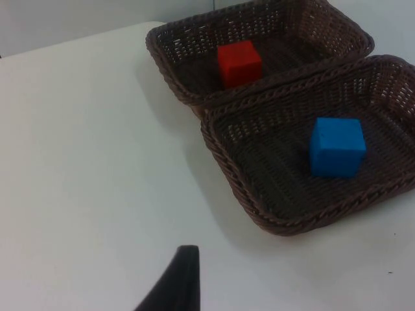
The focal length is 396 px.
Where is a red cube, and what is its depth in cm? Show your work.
Position in the image: (239, 63)
Endpoints: (218, 69), (261, 59)
Apparent size = sqrt((261 - 218)^2 + (69 - 59)^2) = 44 px
Real size ≈ 6.0 cm
Distance = focal length * real size / apparent size = 396 * 6.0 / 44 = 54.0 cm
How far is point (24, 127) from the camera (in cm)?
57.4
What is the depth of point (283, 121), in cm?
52.8
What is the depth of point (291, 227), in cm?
38.5
